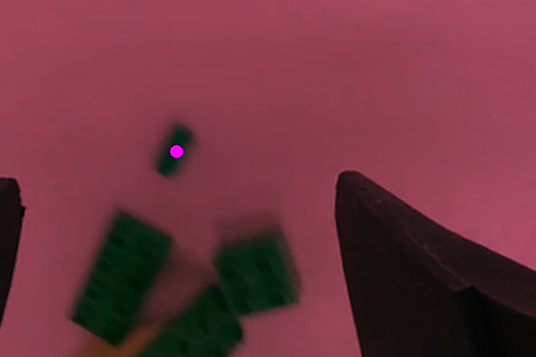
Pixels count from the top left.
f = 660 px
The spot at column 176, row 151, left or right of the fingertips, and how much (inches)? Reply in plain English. Roughly 0.2 inches to the left for the spot at column 176, row 151.
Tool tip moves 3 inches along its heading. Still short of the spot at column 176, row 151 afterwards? yes
